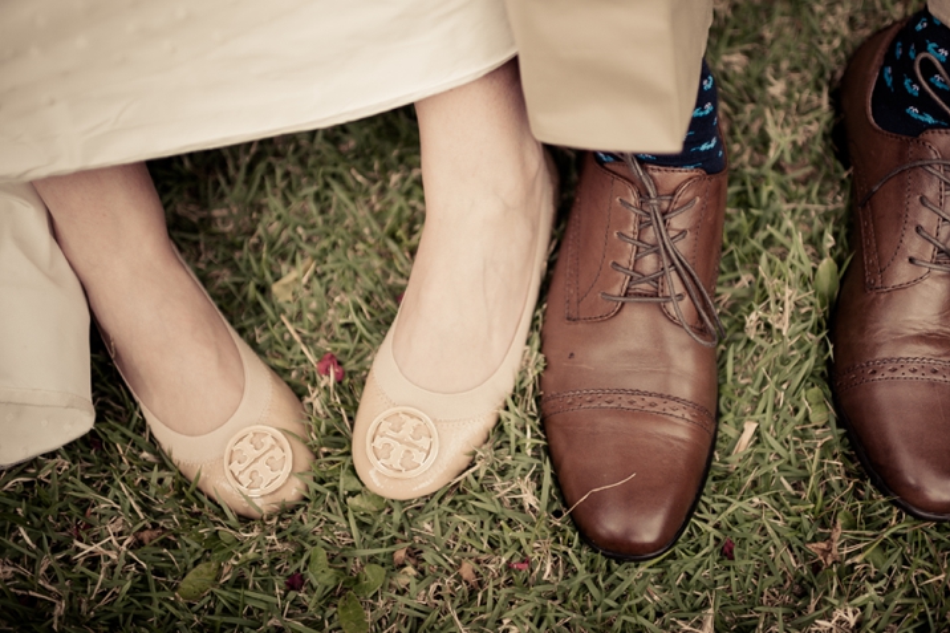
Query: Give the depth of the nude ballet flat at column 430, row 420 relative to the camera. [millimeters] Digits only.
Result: 453
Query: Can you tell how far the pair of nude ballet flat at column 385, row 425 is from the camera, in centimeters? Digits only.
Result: 45.2
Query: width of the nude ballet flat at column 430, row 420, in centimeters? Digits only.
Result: 7.9
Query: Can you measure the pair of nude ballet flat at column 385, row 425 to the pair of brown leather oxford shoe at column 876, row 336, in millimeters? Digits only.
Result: 291
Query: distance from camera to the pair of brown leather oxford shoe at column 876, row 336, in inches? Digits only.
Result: 18.0
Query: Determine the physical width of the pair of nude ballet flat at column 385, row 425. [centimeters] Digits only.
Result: 20.9
